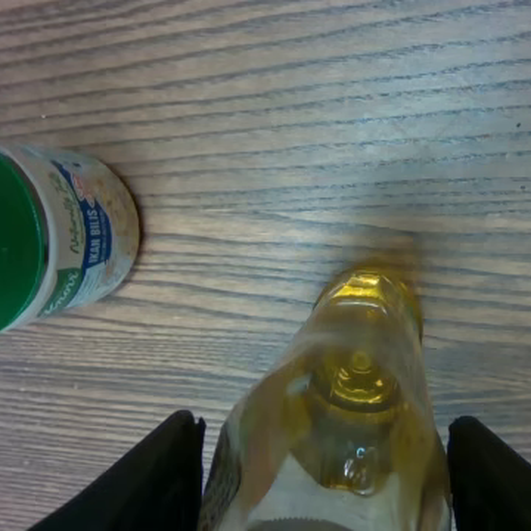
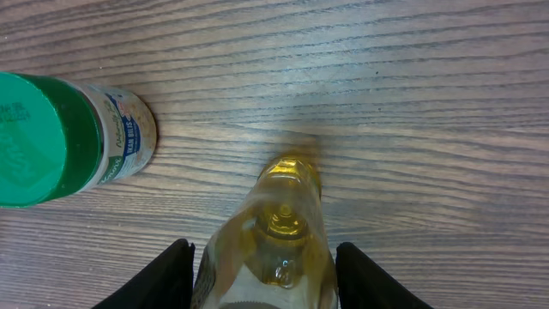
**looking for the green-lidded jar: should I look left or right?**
Left.

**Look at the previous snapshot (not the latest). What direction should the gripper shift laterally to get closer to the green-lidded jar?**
Left.

